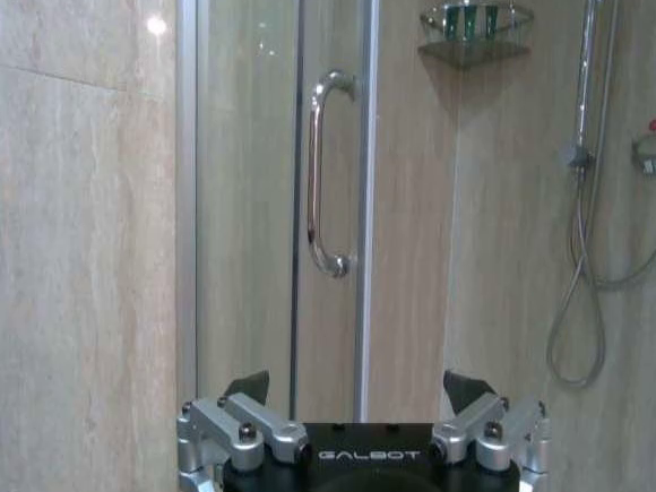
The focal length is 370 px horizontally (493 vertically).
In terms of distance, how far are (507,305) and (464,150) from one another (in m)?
0.393

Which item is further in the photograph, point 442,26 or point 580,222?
point 442,26

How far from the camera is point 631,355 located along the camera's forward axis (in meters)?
0.798

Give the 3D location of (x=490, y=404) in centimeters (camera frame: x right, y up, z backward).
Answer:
(6.8, -4.9, -14.7)

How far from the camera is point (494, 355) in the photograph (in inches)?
42.31

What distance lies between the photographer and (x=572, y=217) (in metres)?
0.908

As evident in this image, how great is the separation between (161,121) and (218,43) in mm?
154

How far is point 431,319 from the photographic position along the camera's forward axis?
1.191m

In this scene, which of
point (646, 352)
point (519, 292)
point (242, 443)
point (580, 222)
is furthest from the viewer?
point (519, 292)

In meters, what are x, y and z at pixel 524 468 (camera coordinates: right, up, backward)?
(0.086, -0.073, -0.153)

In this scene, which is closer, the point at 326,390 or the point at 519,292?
the point at 326,390

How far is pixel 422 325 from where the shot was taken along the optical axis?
116.6 cm

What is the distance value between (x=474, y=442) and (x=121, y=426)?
0.714 meters

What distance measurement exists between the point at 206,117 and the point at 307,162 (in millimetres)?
363

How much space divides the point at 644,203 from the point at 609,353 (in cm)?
26.9

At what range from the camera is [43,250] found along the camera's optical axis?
0.583 m

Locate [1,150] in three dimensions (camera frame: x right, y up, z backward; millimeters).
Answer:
(-476, 103, -549)

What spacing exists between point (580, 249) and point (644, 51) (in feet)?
1.149

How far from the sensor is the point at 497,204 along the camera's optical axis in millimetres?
1077

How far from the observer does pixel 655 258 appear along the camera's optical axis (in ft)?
2.528

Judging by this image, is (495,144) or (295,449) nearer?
(295,449)

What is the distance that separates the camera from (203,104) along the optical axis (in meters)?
0.683

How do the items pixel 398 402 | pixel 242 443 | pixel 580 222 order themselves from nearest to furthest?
1. pixel 242 443
2. pixel 580 222
3. pixel 398 402
